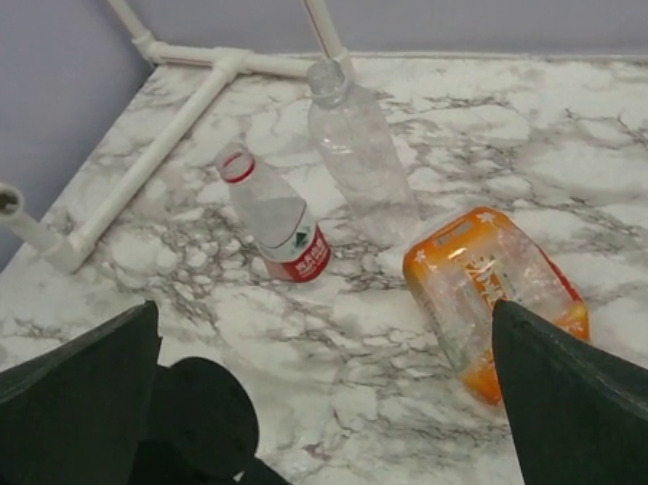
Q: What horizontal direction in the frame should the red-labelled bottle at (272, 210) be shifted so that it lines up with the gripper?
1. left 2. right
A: 2.
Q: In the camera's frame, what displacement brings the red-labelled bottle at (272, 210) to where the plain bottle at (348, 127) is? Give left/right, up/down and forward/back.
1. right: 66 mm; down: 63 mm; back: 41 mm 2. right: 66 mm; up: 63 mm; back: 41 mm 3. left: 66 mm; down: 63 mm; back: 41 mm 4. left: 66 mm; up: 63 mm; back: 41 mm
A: 2.
